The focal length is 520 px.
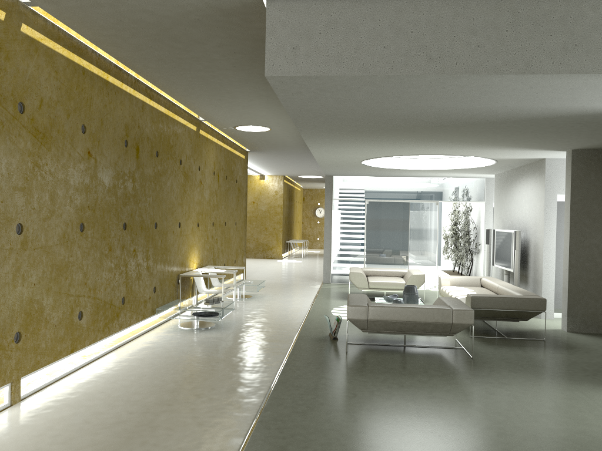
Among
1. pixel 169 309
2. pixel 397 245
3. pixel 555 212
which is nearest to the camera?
pixel 169 309

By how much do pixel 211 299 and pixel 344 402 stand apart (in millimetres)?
3600

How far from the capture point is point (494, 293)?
869cm

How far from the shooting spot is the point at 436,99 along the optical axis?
4745mm

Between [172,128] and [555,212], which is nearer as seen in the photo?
[172,128]

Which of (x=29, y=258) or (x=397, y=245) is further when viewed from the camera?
(x=397, y=245)

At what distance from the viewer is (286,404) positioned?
445 centimetres

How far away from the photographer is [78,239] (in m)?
5.24

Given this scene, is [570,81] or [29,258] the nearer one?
[570,81]

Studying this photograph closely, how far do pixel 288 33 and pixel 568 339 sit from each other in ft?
19.0

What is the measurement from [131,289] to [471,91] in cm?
457

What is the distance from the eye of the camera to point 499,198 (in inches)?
450

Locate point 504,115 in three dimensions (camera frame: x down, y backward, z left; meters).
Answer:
(-1.14, -5.37, -2.09)

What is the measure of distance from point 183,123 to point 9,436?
564 centimetres

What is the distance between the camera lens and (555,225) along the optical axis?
8.72 meters

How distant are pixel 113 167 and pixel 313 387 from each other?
332 centimetres

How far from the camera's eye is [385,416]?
4225 millimetres

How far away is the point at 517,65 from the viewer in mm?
3895

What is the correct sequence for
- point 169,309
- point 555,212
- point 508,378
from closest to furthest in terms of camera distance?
point 508,378 < point 169,309 < point 555,212

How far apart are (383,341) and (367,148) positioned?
2.98 m

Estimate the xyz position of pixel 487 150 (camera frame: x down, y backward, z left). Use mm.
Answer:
(-1148, -7922, -2836)

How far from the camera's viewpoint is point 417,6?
13.0 feet

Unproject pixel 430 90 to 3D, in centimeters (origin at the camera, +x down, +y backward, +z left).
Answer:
(-115, -441, -110)
